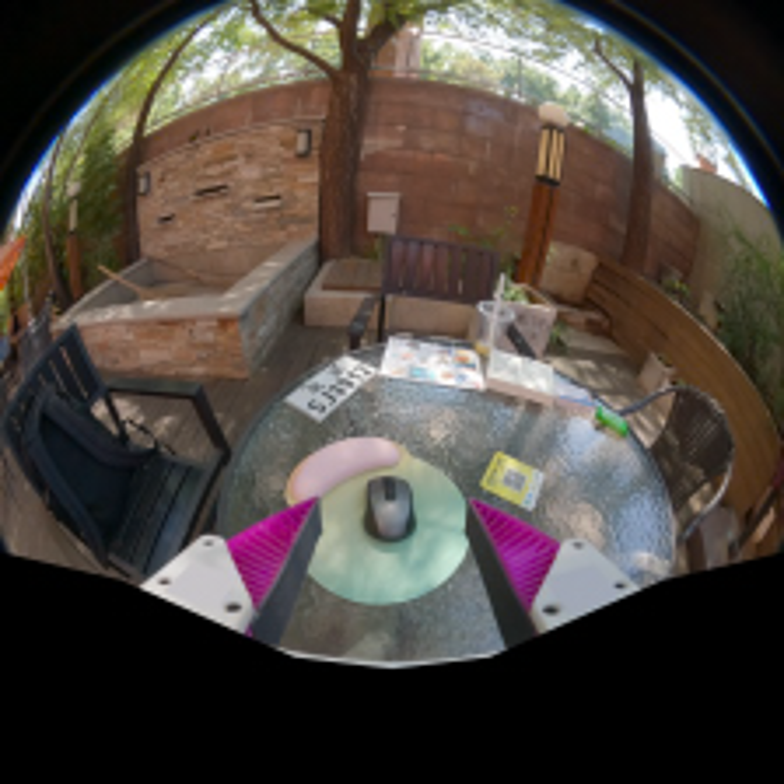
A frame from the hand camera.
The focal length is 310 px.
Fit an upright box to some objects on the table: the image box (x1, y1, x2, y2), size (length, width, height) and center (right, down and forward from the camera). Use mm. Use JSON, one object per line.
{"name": "pink wrist rest", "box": [287, 438, 402, 504], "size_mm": [166, 56, 28], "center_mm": [-68, 102, 405]}

